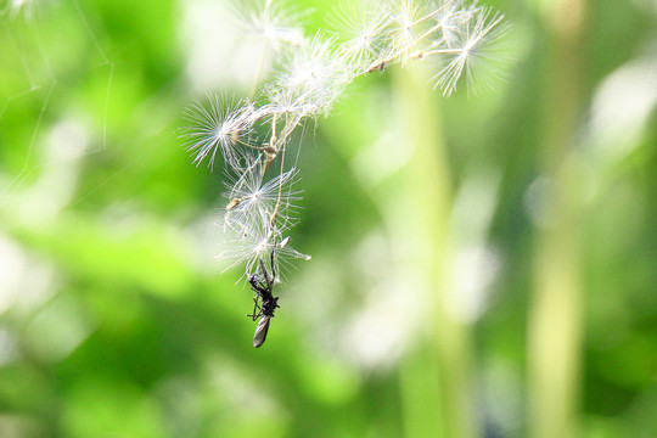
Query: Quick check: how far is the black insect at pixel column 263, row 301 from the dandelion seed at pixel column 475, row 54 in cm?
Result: 4.4
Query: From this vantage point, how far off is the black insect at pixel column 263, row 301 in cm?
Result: 11.5
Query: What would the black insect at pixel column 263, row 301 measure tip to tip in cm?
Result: 1.1
